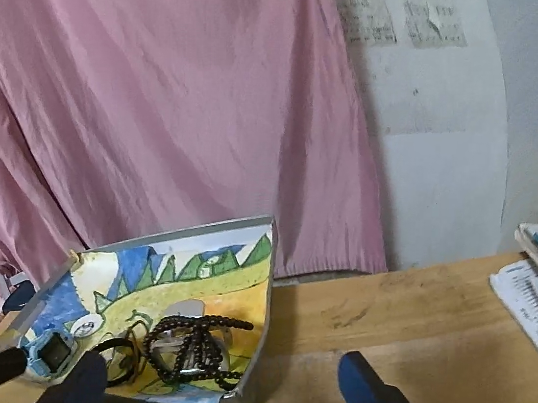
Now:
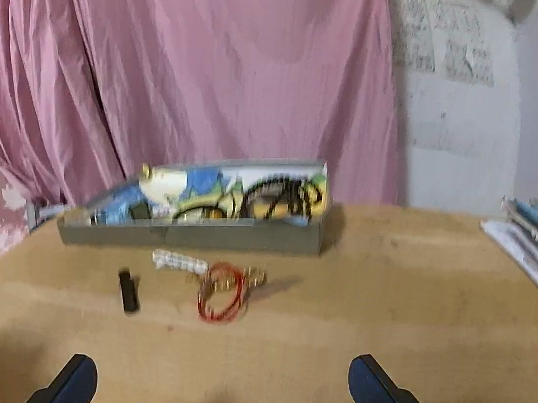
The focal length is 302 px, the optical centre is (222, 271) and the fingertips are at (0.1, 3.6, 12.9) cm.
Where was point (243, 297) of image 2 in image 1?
out of view
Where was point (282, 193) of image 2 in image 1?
[185, 344]
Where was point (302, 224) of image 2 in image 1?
out of view
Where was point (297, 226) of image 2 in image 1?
out of view
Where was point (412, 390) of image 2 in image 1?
out of view
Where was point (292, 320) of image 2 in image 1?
out of view
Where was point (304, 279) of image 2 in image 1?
out of view
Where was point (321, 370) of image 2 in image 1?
out of view
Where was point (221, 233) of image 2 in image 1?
[125, 400]
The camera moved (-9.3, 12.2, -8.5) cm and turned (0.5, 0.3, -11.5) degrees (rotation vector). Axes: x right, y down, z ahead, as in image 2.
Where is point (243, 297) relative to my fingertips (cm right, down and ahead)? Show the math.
Match in image 1: out of view, so can't triangulate
Estimated depth ≈ 24.3 cm
Right of the camera = (x − centre x) × depth ÷ focal length = (243 − 222) × 24.3 ÷ 302 = 1.7 cm
Down from the camera = (y − centre y) × depth ÷ focal length = (297 − 271) × 24.3 ÷ 302 = 2.1 cm
Offset = (right, down, depth) − fingertips = (1.7, 2.1, 24.3) − (0.1, 3.6, 12.9) = (1.6, -1.5, 11.4) cm
Between the fingers? no
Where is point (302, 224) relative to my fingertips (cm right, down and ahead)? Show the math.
Match in image 1: out of view, so can't triangulate
Estimated depth ≈ 25.4 cm
Right of the camera ≈ 6.9 cm
Down from the camera ≈ -4.1 cm
Offset = (right, down, depth) − fingertips = (6.9, -4.1, 25.4) − (0.1, 3.6, 12.9) = (6.8, -7.7, 12.5) cm
Between the fingers? no
